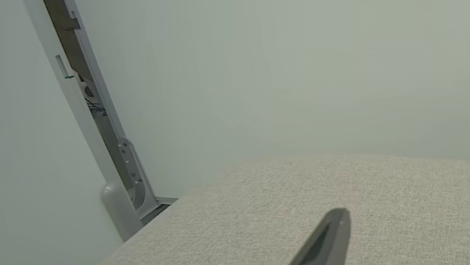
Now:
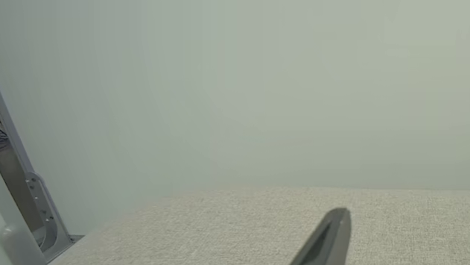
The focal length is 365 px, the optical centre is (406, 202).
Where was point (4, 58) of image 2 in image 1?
[99, 29]
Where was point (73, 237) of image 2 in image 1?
[158, 199]
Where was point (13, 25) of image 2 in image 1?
out of view
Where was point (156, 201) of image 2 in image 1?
[247, 163]
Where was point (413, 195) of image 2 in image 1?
out of view
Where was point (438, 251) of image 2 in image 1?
out of view
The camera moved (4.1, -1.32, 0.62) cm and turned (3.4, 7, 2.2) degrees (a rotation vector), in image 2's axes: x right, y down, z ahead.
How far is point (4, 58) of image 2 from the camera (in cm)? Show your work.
Same point in image 1: (99, 29)
Lens distortion: too large to triangulate
Depth by eye ≈ 63.7 cm
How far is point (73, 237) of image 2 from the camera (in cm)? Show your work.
Same point in image 1: (158, 199)
Lens distortion: too large to triangulate
Depth by eye ≈ 84.0 cm
